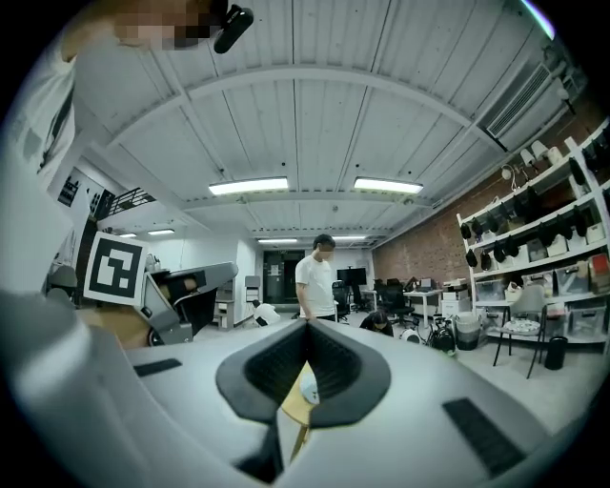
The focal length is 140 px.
Q: Range to pixel (320,290)?
A: It's 1.34 m away.
Q: Find the depth of pixel (290,183).
A: Around 2.52 m.
Q: Tell me if pixel (296,233) is beyond 3 m from the camera. Answer yes or no.
A: yes
Q: Say the depth of pixel (270,278).
A: It's 5.19 m away.
Q: How much distance separates the camera from pixel (216,223)?
A: Depth: 3.90 m.
Q: Along the viewing direction, how far away is pixel (318,177)?
A: Depth: 2.40 m.
